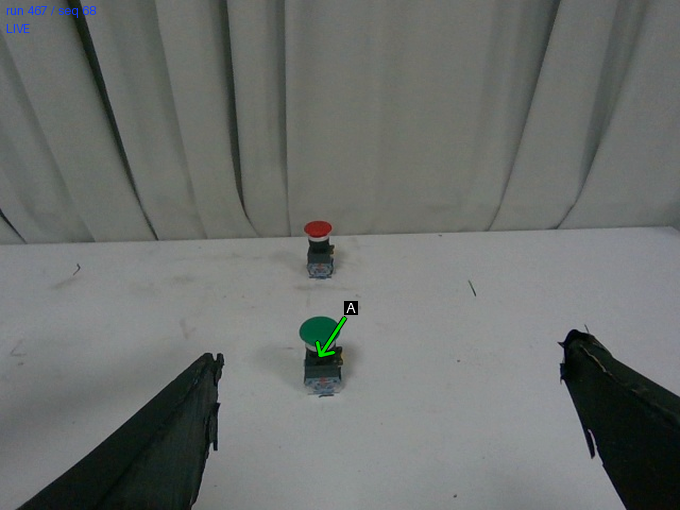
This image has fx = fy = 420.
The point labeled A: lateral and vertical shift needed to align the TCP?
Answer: left 2.8 centimetres, down 20.3 centimetres
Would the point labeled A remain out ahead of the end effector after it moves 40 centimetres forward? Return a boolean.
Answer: false
